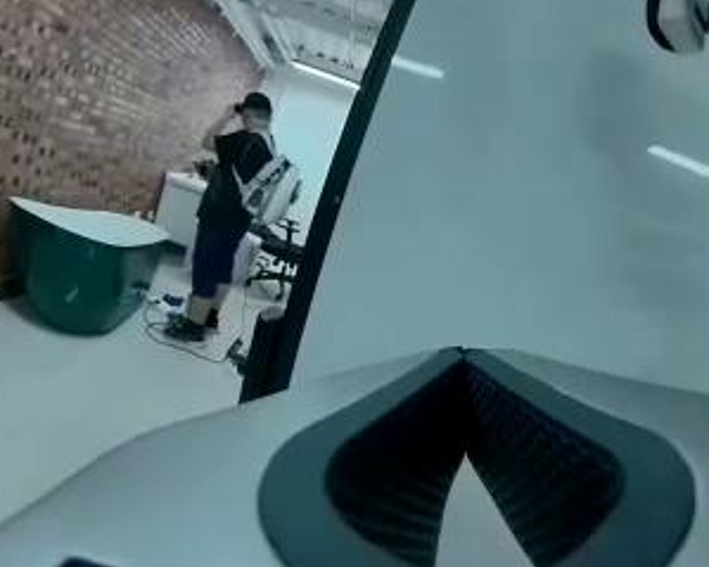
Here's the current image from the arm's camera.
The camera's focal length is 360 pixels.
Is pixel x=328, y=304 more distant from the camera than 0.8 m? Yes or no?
no
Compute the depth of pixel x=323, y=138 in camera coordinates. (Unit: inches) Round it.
165 in
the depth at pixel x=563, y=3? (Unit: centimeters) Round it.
27 cm
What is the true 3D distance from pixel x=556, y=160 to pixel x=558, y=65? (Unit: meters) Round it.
0.11 m
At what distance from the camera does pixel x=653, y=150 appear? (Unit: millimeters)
303 mm
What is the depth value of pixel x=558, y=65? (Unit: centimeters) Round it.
29 cm
